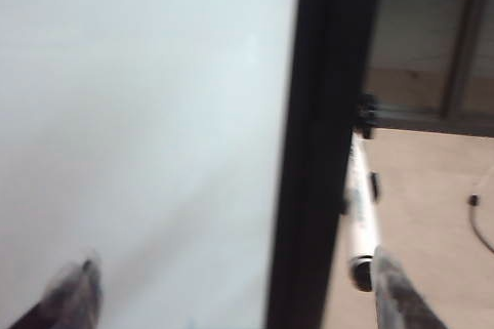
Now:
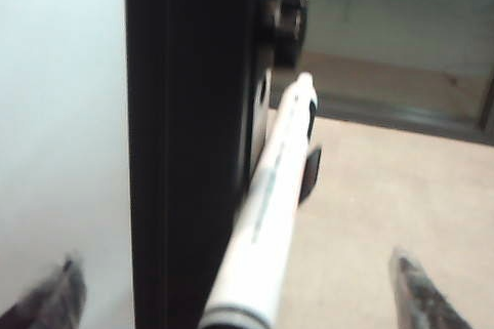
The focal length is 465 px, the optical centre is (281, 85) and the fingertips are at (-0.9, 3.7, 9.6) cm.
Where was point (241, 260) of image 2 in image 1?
[360, 236]
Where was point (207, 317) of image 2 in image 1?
[352, 262]
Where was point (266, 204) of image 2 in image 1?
[360, 208]
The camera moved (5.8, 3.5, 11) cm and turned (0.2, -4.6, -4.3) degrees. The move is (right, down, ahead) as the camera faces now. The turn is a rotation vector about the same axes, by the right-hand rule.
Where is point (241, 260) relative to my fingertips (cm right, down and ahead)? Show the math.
Match in image 1: (360, 236)
Lens distortion: small
With the camera's turn undone = (360, 236) rotated by (-0.2, 4.6, 4.3) degrees = (387, 247)
Shift in x = 387 - 241 = 146 px
Pixels from centre = 387 - 281 = 106 px
Depth = (focal length × move right - pixels from centre × move ahead) / shift = (465 × 5.8 - 106 × 11) / 146 = (2697 - 1166) / 146 = 1531 / 146 = 10.5 cm
Right of the camera = (x - centre x) × depth / focal length = (241 - 281) × 10.5 / 465 = -0.9 cm
Down from the camera = (y - centre y) × depth / focal length = (260 - 85) × 10.5 / 465 = 4.0 cm
Offset = (right, down, depth) - fingertips = (-0.9, 4.0, 10.5) - (-0.9, 3.7, 9.6) = (0.0, 0.3, 0.9) cm
Between the fingers? maybe
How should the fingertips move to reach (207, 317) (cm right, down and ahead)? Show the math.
Match in image 1: (352, 262)
Lens distortion: small
With the camera's turn undone = (352, 262) rotated by (-0.2, 4.6, 4.3) degrees = (377, 273)
Shift in x = 377 - 207 = 170 px
Pixels from centre = 377 - 281 = 96 px
Depth = (focal length × move right - pixels from centre × move ahead) / shift = (465 × 5.8 - 96 × 11) / 170 = (2697 - 1056) / 170 = 1641 / 170 = 9.7 cm
Right of the camera = (x - centre x) × depth / focal length = (207 - 281) × 9.7 / 465 = -1.5 cm
Down from the camera = (y - centre y) × depth / focal length = (317 - 85) × 9.7 / 465 = 4.8 cm
Offset = (right, down, depth) - fingertips = (-1.5, 4.8, 9.7) - (-0.9, 3.7, 9.6) = (-0.6, 1.1, 0.1) cm
Between the fingers? yes
